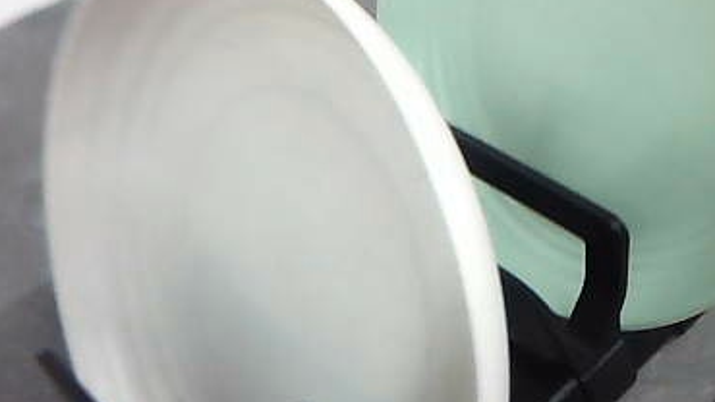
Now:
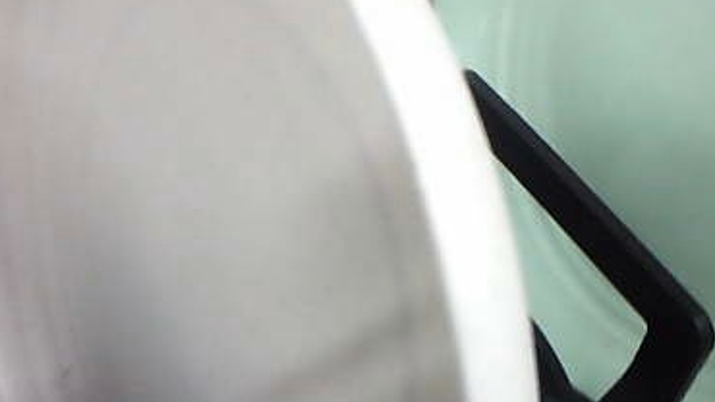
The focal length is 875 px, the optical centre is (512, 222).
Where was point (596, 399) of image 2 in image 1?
[569, 314]
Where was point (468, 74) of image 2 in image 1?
hidden
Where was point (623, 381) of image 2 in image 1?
[582, 293]
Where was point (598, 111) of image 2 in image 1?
[521, 107]
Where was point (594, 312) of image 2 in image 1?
[555, 250]
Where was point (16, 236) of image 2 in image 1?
[124, 301]
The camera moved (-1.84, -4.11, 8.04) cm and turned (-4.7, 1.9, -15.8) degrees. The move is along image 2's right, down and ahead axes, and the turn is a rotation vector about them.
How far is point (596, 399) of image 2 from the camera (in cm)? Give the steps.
Same point in image 1: (569, 314)
Lens distortion: small
Without the rotation = (569, 314) rotated by (4.7, -1.9, 15.8) degrees = (523, 251)
Parallax in y = 251 - 399 = -148 px
Pixels from centre = 251 - 222 = 29 px
Depth = (focal length · move down - pixels from centre · move ahead) / parallax = (875 · (-4.11) - 29 · 8.04) / (-148) = (-3596.25 - 233.16) / (-148) = -3829.41 / (-148) = 25.9 cm
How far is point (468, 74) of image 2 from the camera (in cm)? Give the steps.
Same point in image 1: hidden, so can't triangulate
Depth by eye ≈ 25.9 cm
